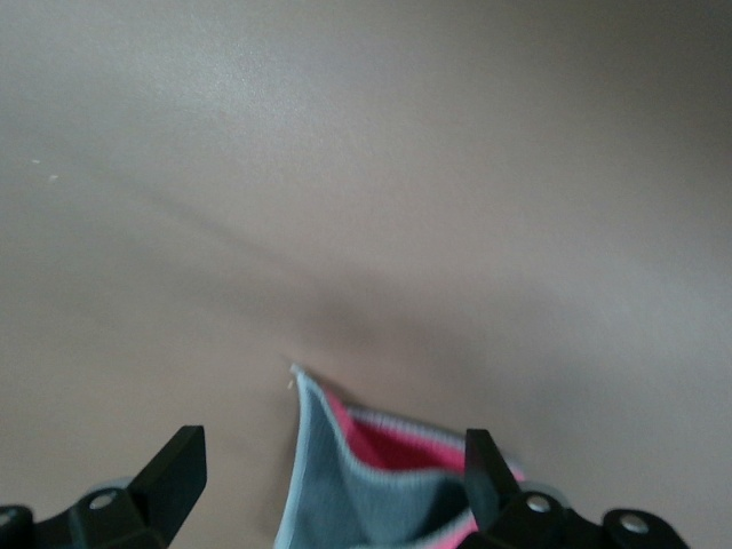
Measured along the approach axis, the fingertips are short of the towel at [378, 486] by 6.2 cm.
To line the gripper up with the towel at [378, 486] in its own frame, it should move 1.6 cm right and 5.9 cm down.
